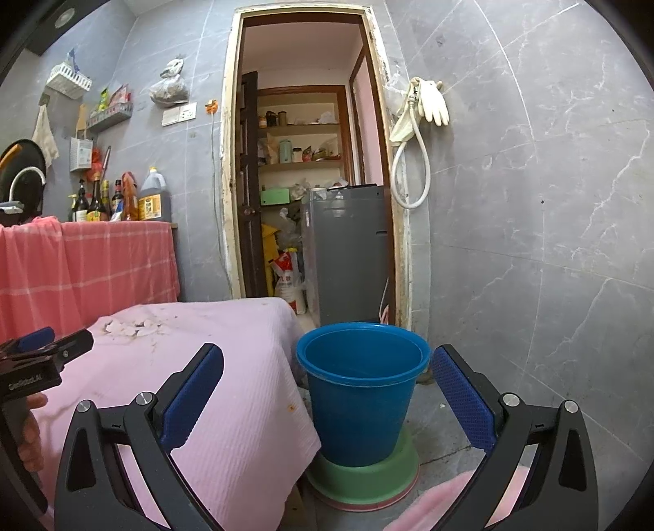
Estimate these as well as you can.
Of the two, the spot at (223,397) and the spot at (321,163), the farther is the spot at (321,163).
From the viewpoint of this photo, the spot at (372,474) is 430 mm away.
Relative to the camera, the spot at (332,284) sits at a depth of 1412 mm.
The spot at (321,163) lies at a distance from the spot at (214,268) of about 1636 mm.
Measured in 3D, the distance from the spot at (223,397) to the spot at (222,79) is 1219 mm.
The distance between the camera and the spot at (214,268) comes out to 961 mm.
